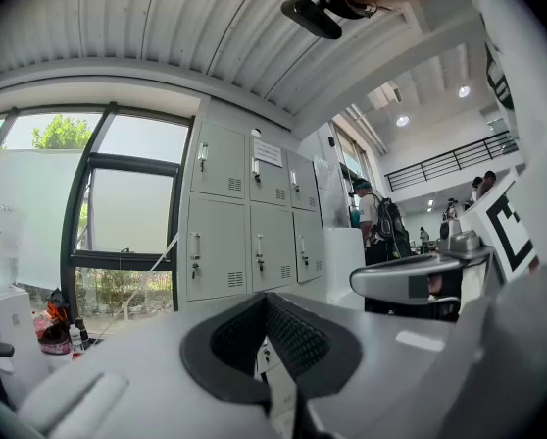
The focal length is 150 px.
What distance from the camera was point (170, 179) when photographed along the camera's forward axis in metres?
1.17

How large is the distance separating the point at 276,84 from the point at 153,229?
1970 millimetres

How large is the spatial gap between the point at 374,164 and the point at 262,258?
6.69 metres

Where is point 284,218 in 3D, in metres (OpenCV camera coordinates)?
(0.065, -0.006, 0.846)

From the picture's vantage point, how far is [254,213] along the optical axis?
73.1 cm

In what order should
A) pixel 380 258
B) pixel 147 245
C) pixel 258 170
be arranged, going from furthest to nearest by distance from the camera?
pixel 380 258
pixel 147 245
pixel 258 170

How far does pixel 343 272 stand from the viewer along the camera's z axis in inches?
39.85

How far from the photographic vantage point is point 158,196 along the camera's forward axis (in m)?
1.09

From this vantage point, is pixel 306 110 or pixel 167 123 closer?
pixel 167 123

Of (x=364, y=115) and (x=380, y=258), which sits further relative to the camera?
(x=364, y=115)

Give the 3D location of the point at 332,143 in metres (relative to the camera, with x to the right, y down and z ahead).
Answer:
(1.182, -1.503, 2.665)

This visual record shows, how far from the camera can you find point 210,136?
0.67 m

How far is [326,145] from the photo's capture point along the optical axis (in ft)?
8.39

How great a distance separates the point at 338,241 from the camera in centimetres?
104.5

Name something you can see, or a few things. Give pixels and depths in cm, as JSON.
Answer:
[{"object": "lockers", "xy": [250, 218], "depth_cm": 71.2}, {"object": "backpack", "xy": [380, 222], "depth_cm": 114.9}]

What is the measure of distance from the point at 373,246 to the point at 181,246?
1.51 m

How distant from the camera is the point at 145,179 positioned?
1.04 meters

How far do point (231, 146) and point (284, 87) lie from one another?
1.41 meters
